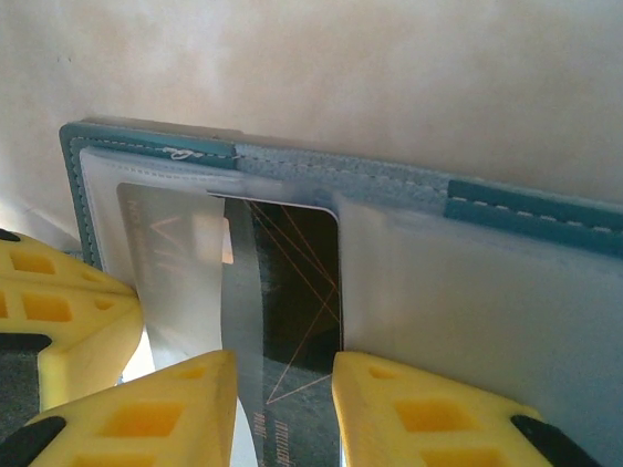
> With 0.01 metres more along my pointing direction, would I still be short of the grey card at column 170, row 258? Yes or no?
Yes.
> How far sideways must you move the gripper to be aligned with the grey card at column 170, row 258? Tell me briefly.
About 0.029 metres to the left.
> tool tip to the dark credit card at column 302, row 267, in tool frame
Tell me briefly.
It needs 0.003 metres to the right, 0.024 metres up and 0.004 metres forward.
